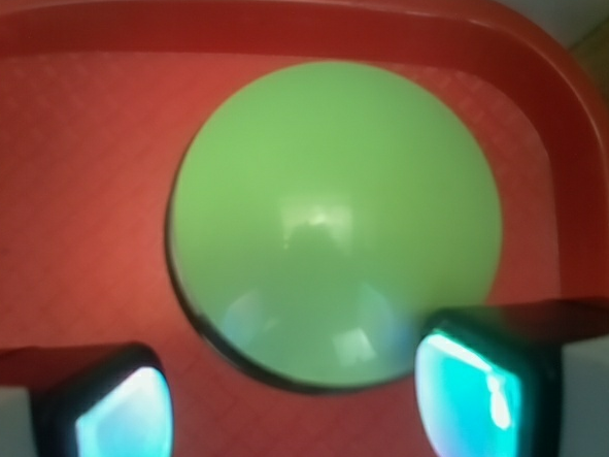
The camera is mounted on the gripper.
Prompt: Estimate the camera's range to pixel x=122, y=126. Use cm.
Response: 10.1 centimeters

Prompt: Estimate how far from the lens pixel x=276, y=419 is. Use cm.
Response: 9.4 centimeters

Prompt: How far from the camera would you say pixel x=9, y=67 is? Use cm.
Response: 9.9 centimeters

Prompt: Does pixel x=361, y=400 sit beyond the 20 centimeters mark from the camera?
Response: No

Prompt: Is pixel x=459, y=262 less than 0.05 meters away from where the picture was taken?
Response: No

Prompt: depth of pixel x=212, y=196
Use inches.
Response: 2.6 inches

